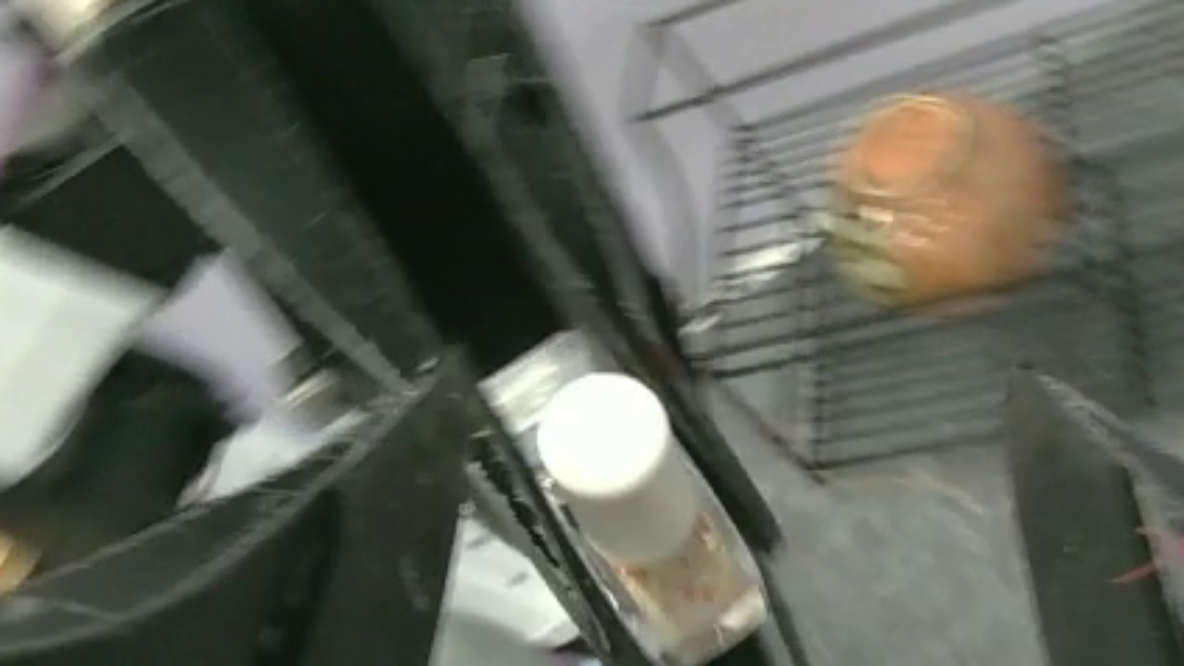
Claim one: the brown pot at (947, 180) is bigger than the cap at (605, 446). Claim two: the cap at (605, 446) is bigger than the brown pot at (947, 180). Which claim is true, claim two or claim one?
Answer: claim one
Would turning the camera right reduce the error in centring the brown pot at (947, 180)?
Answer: yes
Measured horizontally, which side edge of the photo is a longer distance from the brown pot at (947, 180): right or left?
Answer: left
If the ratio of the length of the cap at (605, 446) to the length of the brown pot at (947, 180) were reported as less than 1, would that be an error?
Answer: no
